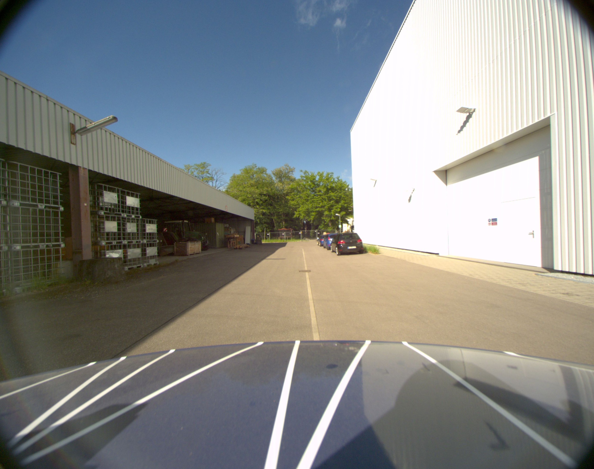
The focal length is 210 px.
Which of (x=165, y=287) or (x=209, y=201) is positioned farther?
(x=209, y=201)

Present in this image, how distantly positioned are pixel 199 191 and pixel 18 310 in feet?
38.0

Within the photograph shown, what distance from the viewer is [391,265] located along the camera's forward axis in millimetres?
9526

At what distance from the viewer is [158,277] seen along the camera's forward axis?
8.27 m

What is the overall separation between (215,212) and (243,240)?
7339 mm

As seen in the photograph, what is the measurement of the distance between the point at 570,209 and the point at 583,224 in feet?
1.49

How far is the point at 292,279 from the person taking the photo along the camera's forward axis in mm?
7731

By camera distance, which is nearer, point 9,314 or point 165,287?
point 9,314

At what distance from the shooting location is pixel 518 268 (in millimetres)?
7247

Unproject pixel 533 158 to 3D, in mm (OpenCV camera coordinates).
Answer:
(7555, -2514, 6707)

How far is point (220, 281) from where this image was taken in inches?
292

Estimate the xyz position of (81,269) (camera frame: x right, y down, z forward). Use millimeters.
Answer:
(-6968, 1049, 6701)

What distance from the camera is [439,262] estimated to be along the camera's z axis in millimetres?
9571

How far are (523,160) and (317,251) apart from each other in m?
13.7

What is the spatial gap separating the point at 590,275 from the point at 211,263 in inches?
560

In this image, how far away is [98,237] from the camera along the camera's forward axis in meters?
8.78

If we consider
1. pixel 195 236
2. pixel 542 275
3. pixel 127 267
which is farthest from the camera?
pixel 195 236

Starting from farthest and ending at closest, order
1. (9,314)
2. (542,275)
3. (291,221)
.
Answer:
(291,221) > (542,275) > (9,314)

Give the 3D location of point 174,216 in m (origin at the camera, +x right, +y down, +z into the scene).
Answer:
(-17.75, -2.98, 29.89)

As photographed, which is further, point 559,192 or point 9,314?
point 559,192

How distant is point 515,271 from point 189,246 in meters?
17.2

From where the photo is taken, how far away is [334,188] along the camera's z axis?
144 feet

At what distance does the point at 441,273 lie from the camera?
723 centimetres
